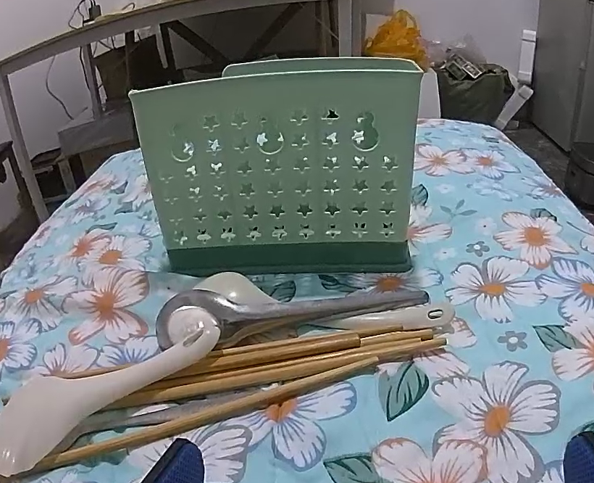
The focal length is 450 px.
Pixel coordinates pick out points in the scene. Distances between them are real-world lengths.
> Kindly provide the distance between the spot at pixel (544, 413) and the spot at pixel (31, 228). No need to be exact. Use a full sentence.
The spot at pixel (544, 413) and the spot at pixel (31, 228) are 205 cm apart.
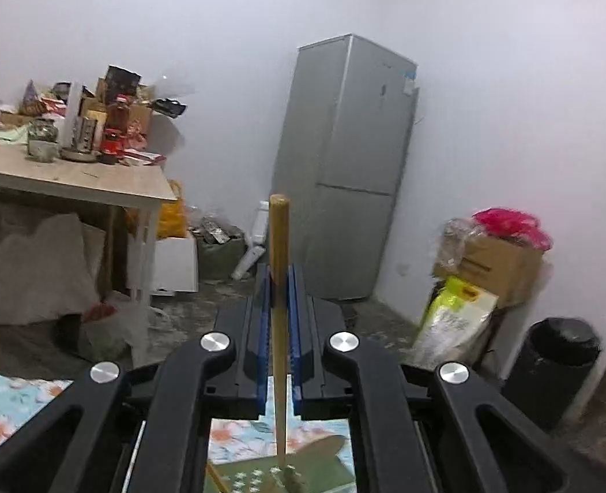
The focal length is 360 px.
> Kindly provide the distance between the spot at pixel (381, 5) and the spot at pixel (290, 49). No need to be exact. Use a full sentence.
The spot at pixel (381, 5) and the spot at pixel (290, 49) are 103 cm apart.
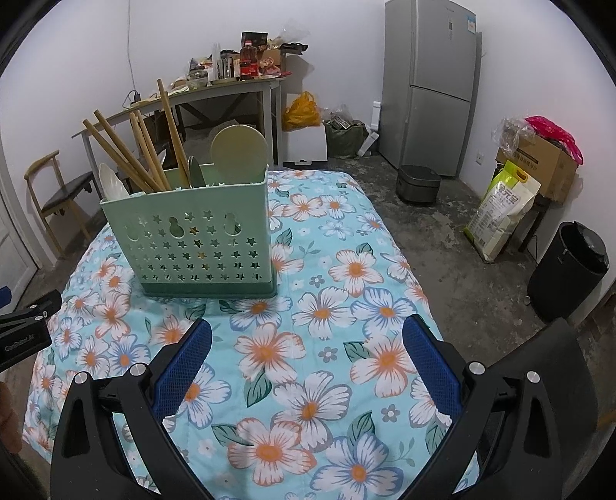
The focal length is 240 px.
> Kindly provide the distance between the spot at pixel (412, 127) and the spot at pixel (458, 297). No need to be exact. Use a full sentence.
The spot at pixel (412, 127) and the spot at pixel (458, 297) are 133 cm apart.
